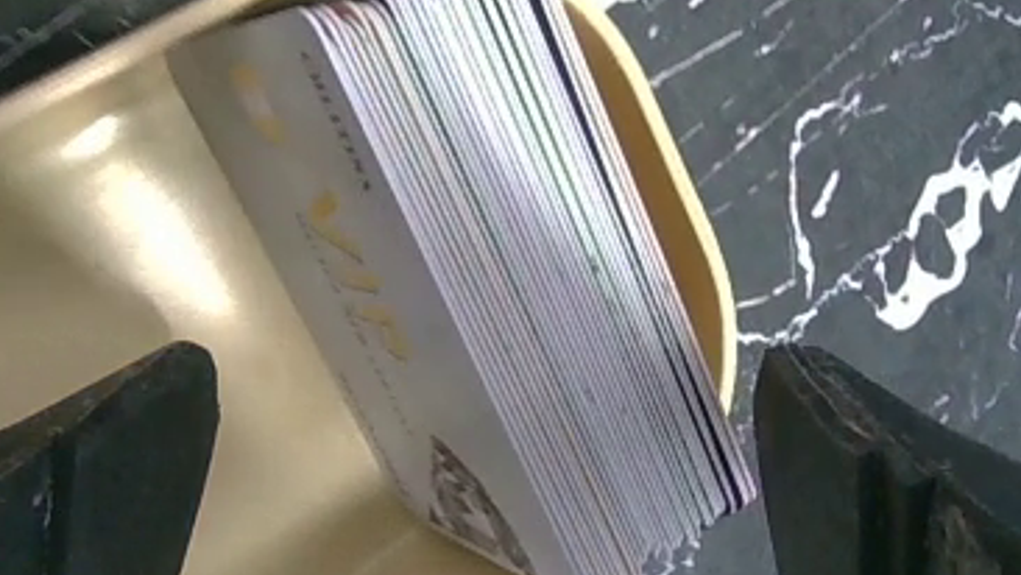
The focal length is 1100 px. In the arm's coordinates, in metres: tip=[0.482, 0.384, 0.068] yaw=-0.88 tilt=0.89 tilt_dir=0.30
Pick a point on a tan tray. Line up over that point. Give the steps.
Tan tray: at (68, 233)
Where the gripper would land: (483, 360)
Offset right in the picture ≈ -0.048 m
Offset up in the picture ≈ 0.015 m
Picture right, in the arm's axes = (cos(yaw), sin(yaw)) = (cos(-0.88), sin(-0.88)) = (0.637, -0.771)
Picture up, in the arm's axes = (-sin(yaw), cos(yaw)) = (0.771, 0.637)
Move = offset right × picture right + offset up × picture up = -0.048 × (0.637, -0.771) + 0.015 × (0.771, 0.637) = (-0.019, 0.047) m
Goal = tip + move = (0.482, 0.384) + (-0.019, 0.047) = (0.463, 0.431) m
Distance to move = √((-0.019)² + 0.047²) = 0.051 m
Already lined up (within 0.02 m)? 0.051 ≥ 0.02, so no
